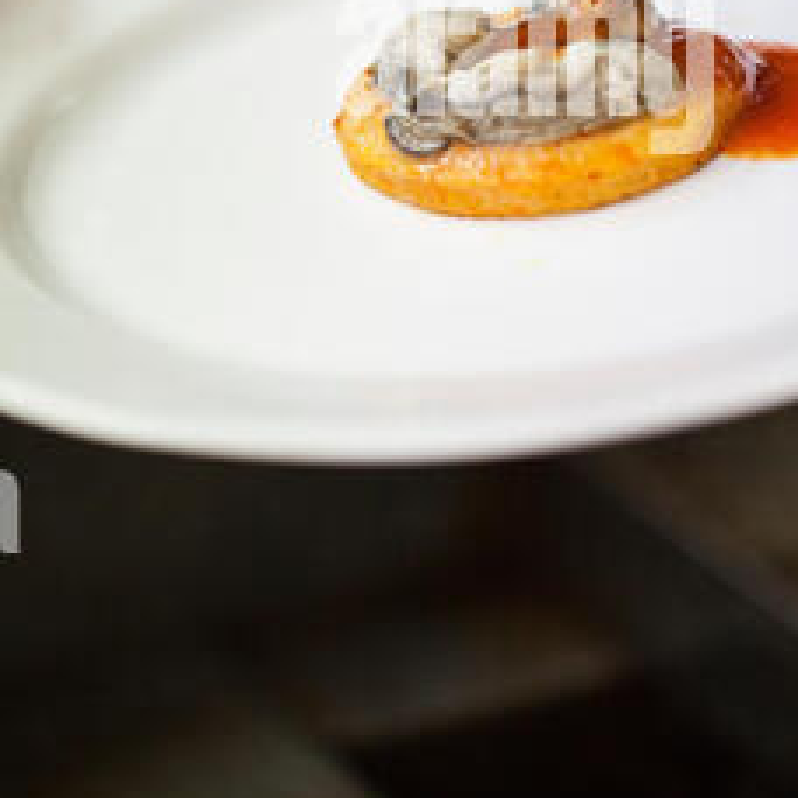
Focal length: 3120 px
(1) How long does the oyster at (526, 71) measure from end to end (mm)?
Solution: About 65 millimetres.
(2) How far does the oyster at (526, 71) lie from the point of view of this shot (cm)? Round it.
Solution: Somewhere near 70 centimetres.
